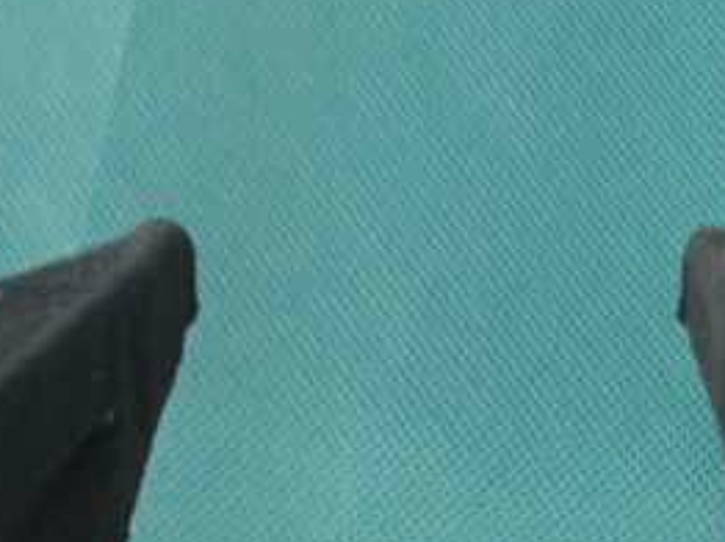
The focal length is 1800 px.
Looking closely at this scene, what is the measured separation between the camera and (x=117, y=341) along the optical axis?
0.13 m

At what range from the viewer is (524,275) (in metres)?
0.27

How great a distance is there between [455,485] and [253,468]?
0.095 feet

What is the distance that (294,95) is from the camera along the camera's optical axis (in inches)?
10.84

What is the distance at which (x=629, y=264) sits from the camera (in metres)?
0.27

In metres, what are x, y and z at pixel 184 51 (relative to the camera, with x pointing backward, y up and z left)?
(-0.278, 0.034, 0.027)

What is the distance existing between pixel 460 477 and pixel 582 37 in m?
0.07

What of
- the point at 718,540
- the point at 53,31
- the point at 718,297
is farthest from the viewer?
the point at 53,31

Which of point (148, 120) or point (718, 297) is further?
point (148, 120)

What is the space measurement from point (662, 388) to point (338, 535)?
0.169 feet

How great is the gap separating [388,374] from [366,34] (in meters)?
0.05

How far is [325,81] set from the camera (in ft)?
0.91

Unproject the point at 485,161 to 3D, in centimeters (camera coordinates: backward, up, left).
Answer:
(-27.2, 1.7, -1.9)

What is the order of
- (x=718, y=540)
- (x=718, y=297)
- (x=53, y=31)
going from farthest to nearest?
(x=53, y=31), (x=718, y=540), (x=718, y=297)

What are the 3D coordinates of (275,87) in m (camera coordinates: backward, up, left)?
(-0.276, 0.028, 0.013)

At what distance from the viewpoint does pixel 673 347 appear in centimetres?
26.3

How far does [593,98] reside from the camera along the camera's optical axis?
0.27m

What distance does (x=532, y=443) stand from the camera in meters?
0.26

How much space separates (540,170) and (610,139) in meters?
0.01

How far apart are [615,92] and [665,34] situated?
0.01 meters

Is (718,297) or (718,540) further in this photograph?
(718,540)

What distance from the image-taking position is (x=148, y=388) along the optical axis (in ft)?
0.47

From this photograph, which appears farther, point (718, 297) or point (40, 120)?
point (40, 120)
